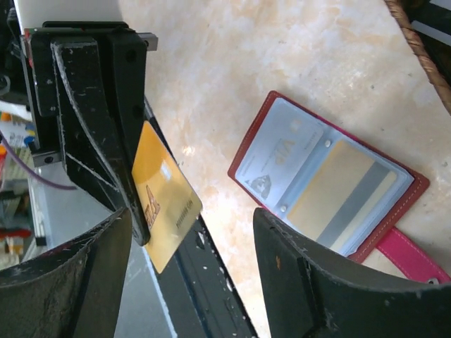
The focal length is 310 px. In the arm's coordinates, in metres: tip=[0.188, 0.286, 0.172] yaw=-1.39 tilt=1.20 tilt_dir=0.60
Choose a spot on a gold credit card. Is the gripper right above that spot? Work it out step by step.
Gold credit card: at (170, 201)
Going straight down, the gripper lands at: (192, 213)
Offset right in the image: about -0.010 m
Offset up in the image: about 0.006 m
Image right, in the arm's axes = (cos(yaw), sin(yaw)) = (cos(-1.39), sin(-1.39)) = (0.180, -0.984)
Image up, in the arm's axes = (-sin(yaw), cos(yaw)) = (0.984, 0.180)
Move = offset right * image right + offset up * image up = -0.010 * (0.180, -0.984) + 0.006 * (0.984, 0.180) = (0.004, 0.011) m
Goal = tip + move = (0.188, 0.286) + (0.004, 0.011) = (0.192, 0.297) m
Length of the move = sqrt(0.004^2 + 0.011^2) = 0.012 m
Lined up (within 0.02 m)? 0.012 < 0.02, so yes
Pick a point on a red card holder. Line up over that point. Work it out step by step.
Red card holder: at (386, 239)
Going straight down, the gripper lands at: (192, 213)
Offset right in the image: about 0.042 m
Offset up in the image: about -0.018 m
Image right, in the arm's axes = (cos(yaw), sin(yaw)) = (cos(-1.39), sin(-1.39)) = (0.180, -0.984)
Image up, in the arm's axes = (-sin(yaw), cos(yaw)) = (0.984, 0.180)
Move = offset right * image right + offset up * image up = 0.042 * (0.180, -0.984) + (-0.018) * (0.984, 0.180) = (-0.010, -0.045) m
Goal = tip + move = (0.188, 0.286) + (-0.010, -0.045) = (0.178, 0.241) m
Length of the move = sqrt((-0.010)^2 + (-0.045)^2) = 0.046 m
Lined up before the move (within 0.02 m)? 0.046 >= 0.02, so no
